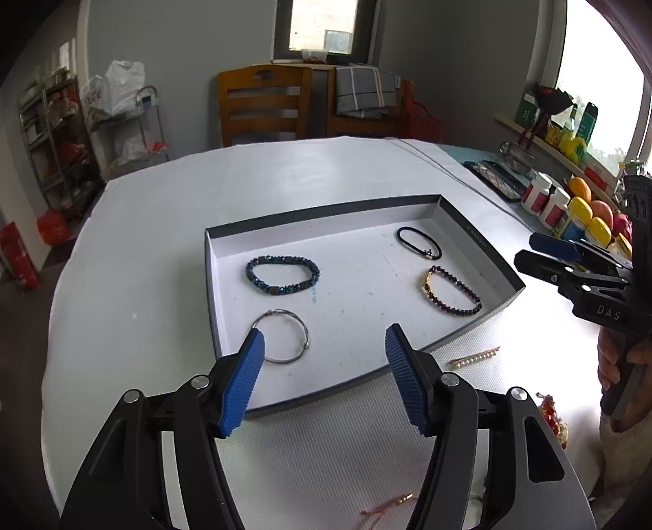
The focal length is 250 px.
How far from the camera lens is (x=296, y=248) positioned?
262 millimetres

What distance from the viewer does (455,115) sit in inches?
37.22

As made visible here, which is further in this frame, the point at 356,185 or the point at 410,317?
the point at 356,185

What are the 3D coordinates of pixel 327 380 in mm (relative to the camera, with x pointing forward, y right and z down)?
(176, 1, 83)

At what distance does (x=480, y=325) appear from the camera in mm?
220

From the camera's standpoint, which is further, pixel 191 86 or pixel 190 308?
pixel 191 86

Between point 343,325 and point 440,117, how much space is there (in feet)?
4.22

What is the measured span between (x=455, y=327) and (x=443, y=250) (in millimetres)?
109

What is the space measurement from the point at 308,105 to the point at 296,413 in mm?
1118

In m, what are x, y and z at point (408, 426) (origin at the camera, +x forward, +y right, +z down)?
(0.155, 0.062, 0.118)

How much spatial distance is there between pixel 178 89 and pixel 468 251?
1203mm

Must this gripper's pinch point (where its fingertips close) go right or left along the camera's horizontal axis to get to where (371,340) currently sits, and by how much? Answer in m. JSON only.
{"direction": "right", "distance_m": 0.038}

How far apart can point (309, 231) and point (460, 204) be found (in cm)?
27.8

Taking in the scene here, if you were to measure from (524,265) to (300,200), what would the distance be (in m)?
0.27

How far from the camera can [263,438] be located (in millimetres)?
143

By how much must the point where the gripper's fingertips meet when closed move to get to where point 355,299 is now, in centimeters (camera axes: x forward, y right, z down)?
(9.6, 2.7, -0.7)

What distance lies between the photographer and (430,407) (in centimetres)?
6.4

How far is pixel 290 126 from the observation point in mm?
989

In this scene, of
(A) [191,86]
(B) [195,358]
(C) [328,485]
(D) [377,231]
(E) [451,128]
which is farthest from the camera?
(E) [451,128]

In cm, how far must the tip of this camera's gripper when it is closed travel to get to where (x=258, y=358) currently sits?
4.1

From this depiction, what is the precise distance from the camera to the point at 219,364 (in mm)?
82

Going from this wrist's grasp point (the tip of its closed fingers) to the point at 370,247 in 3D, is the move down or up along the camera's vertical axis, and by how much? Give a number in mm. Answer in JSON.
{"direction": "up", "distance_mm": 60}

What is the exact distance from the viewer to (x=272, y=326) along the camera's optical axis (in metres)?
0.20

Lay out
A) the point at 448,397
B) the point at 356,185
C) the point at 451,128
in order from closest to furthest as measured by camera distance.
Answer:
the point at 448,397
the point at 356,185
the point at 451,128

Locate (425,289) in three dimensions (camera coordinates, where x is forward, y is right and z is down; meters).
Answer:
(0.237, 0.099, 0.020)

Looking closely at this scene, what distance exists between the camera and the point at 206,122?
92.6 centimetres
